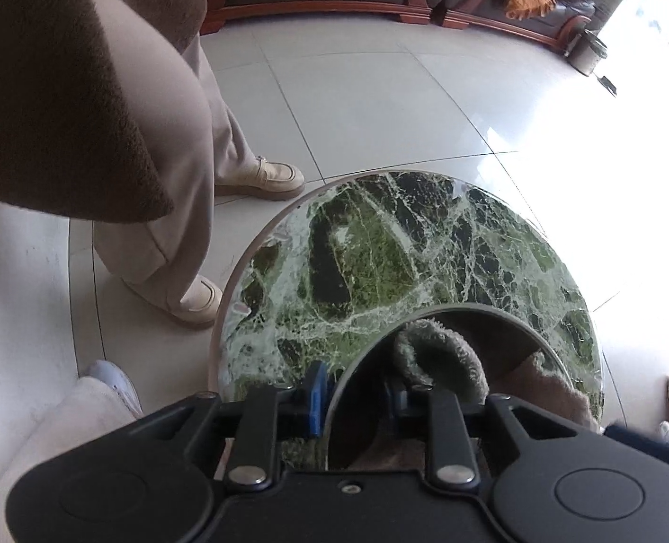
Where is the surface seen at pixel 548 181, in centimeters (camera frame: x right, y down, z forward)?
(69.3, -30.5, 97.6)

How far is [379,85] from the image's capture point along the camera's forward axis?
1.04 m

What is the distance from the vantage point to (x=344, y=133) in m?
0.91

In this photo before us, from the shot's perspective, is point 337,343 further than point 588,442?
Yes

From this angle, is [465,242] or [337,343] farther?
[465,242]

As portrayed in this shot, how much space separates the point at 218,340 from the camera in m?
0.18

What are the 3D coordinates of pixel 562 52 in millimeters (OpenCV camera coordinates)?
(1320, -1337, 1469)

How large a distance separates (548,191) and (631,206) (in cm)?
51.8

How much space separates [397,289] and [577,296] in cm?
15.9

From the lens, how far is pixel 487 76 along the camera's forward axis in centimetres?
119.8

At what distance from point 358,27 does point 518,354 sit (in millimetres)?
1485

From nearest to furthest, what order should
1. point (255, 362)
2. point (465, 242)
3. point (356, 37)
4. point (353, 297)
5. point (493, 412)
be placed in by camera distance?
1. point (493, 412)
2. point (255, 362)
3. point (353, 297)
4. point (465, 242)
5. point (356, 37)

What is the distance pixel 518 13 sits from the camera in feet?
3.89

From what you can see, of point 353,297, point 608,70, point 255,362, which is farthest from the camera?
point 608,70

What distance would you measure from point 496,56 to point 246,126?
1243 millimetres

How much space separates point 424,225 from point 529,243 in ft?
0.30

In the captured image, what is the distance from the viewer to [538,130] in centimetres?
109.4

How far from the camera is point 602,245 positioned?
90.6 centimetres

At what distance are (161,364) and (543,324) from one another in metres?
0.61

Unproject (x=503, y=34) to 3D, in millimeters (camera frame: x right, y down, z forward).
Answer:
(905, -1338, 1474)

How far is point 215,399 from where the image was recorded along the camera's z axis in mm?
88

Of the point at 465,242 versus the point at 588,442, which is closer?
the point at 588,442

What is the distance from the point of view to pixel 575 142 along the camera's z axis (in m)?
1.12
